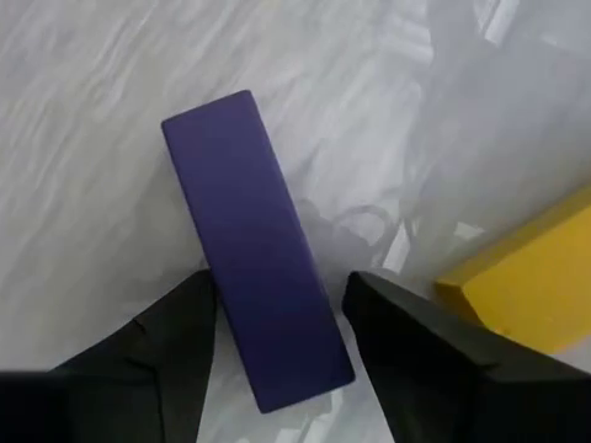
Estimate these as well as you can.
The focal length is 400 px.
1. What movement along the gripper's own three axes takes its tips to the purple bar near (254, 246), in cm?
left by 0.7 centimeters, then up by 2.0 centimeters, then back by 1.7 centimeters
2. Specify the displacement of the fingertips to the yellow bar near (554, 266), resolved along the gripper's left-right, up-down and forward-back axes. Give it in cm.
right by 5.8 centimeters, then up by 1.7 centimeters, then back by 1.9 centimeters
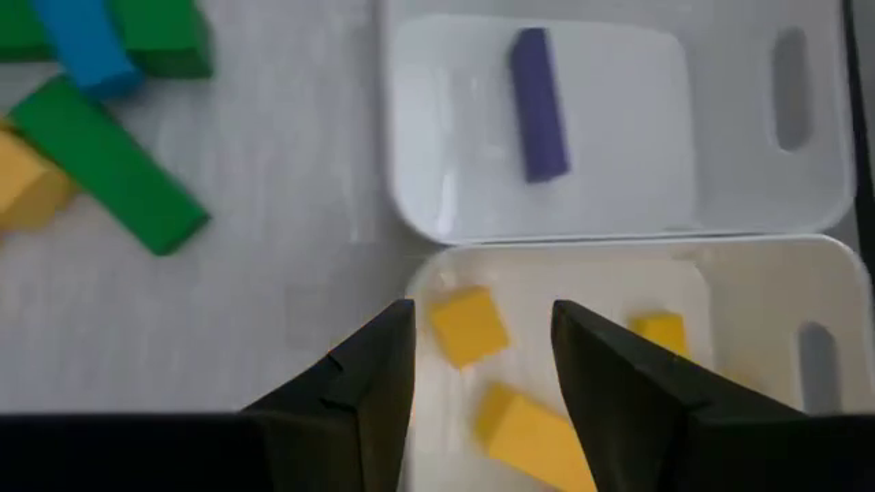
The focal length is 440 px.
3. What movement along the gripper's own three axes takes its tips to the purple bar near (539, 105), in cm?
right by 4.3 centimeters, then up by 4.2 centimeters, then forward by 14.9 centimeters
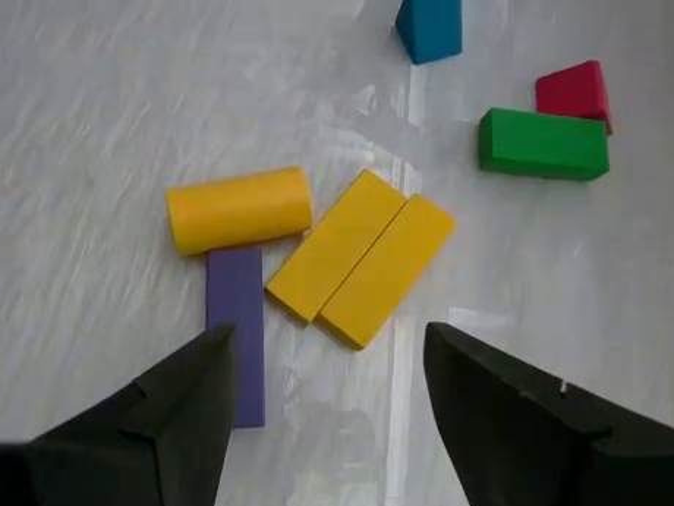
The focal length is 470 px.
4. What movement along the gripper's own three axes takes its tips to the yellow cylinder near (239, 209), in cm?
left by 2.7 centimeters, then up by 0.8 centimeters, then forward by 9.9 centimeters
